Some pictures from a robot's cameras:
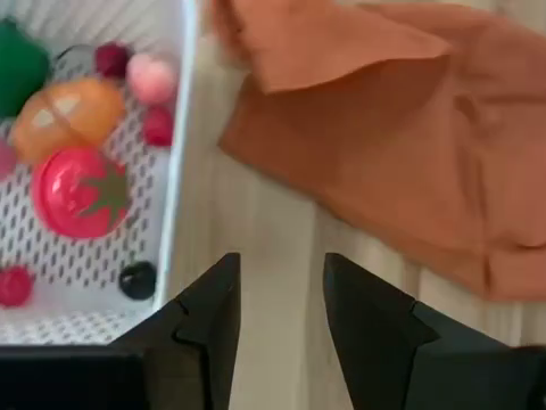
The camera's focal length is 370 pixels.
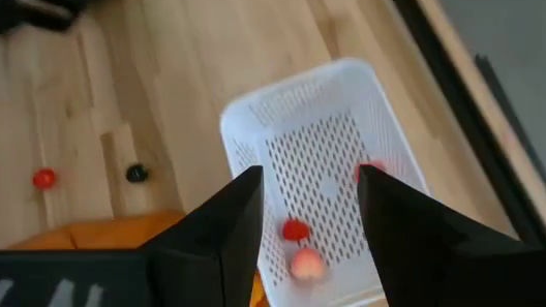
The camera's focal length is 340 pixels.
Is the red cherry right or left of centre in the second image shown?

left

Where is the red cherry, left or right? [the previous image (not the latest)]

left

